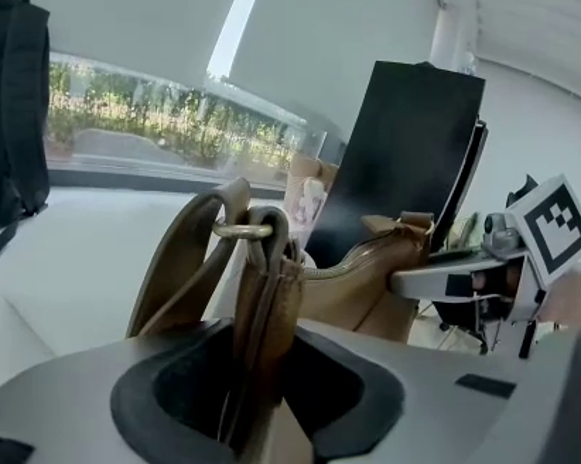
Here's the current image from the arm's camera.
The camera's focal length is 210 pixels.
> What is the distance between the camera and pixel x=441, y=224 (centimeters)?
I'd say 58.4 cm.
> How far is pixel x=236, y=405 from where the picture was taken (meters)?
0.091 m or so.
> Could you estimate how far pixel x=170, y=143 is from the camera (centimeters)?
Around 66.8 cm.
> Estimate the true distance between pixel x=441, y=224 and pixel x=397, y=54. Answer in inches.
Just about 49.8 in.
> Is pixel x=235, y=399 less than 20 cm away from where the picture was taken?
yes
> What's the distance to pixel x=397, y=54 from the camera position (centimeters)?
Maybe 109.0 cm.
